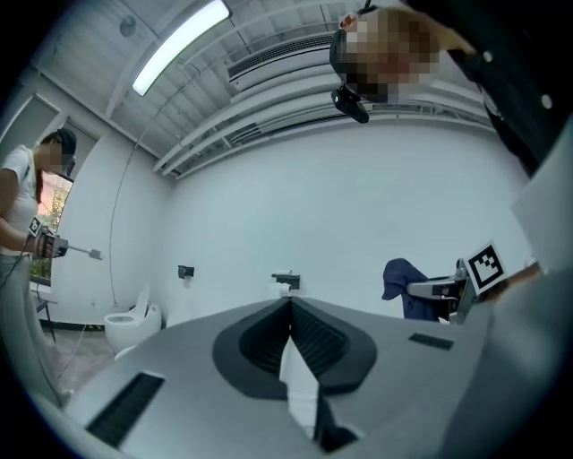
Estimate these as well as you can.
Q1. Say the depth of the point at column 230, row 111.
A1. Its depth is about 96.9 cm.

Q2. What is the distance between the camera and the cloth at column 403, row 290?
A2. Roughly 20.6 cm.

Q3. What's the z-distance of the point at column 195, row 162 from the camera?
A3. About 190.1 cm from the camera.

